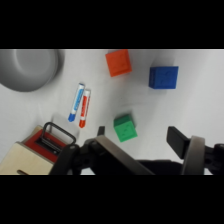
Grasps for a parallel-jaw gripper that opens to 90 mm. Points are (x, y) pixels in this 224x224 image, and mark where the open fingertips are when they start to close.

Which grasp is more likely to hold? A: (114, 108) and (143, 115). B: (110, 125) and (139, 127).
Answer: B

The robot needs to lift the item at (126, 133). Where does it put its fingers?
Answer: [[113, 131], [136, 122]]

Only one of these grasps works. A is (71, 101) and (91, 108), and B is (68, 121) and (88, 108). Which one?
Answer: A

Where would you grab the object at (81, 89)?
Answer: [[70, 102], [91, 110]]

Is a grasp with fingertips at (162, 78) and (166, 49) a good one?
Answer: No

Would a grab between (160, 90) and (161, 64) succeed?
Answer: Yes

